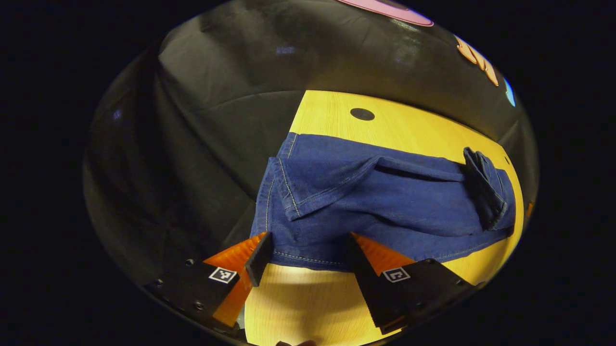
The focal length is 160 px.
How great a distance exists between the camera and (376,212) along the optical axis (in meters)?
0.153

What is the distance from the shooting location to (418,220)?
0.143m

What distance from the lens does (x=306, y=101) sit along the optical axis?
34.8 cm

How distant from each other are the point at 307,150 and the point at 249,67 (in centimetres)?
35.1

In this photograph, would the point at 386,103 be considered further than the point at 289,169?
Yes

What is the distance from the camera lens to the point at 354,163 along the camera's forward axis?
0.613 ft

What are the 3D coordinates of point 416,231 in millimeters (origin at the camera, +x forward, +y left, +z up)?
(145, -133, -78)

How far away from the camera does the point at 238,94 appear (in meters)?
0.365

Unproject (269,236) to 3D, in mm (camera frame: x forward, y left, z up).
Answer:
(136, 37, -67)

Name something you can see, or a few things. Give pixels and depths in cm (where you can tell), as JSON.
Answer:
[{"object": "cuffs", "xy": [284, 187], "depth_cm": 16.4}, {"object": "yellow wooden tabletop", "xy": [308, 303]}, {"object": "jeans", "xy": [385, 202], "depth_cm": 16.2}]

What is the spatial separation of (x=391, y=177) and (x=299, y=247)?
153 mm

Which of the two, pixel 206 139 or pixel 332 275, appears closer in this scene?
pixel 332 275

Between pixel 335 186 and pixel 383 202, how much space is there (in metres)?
0.062

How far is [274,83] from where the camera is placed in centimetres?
36.4

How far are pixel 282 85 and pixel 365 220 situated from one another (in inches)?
17.35

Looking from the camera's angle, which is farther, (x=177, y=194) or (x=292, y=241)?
(x=177, y=194)

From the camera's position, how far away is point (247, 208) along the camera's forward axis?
704 mm

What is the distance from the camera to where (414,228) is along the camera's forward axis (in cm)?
14.3
